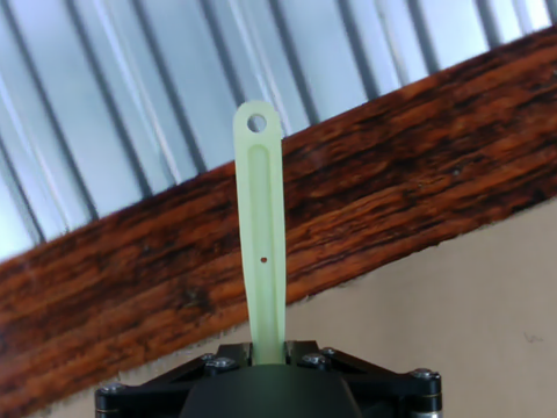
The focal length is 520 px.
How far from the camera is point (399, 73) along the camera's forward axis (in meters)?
0.331

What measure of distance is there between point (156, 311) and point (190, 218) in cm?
6.9

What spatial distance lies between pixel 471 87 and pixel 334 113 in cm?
8.6

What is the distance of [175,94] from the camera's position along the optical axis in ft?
1.100

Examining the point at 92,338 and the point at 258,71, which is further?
the point at 92,338

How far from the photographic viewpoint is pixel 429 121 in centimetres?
33.4

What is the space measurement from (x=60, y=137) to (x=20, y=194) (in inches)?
1.86

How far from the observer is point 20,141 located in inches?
13.43

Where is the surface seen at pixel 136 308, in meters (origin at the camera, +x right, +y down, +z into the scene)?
(-0.097, 0.068, 0.356)

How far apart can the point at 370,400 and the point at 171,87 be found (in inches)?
10.10

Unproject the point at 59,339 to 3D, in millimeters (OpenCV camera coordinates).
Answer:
(-151, 90, 360)

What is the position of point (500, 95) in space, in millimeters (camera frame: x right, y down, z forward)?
(139, -71, 331)

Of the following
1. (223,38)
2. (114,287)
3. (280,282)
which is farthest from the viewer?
(114,287)

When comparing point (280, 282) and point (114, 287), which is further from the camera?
point (114, 287)

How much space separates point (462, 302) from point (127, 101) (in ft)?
0.836

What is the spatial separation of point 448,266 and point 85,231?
0.793 feet

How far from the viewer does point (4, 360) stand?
36.4 centimetres

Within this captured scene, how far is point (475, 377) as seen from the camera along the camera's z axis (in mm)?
354

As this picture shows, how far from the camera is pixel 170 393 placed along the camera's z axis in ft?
0.412

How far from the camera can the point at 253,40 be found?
1.082 feet

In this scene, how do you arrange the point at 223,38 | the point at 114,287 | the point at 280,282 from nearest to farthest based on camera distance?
the point at 280,282 → the point at 223,38 → the point at 114,287

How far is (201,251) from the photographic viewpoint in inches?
13.76

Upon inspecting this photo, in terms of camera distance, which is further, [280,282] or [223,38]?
[223,38]
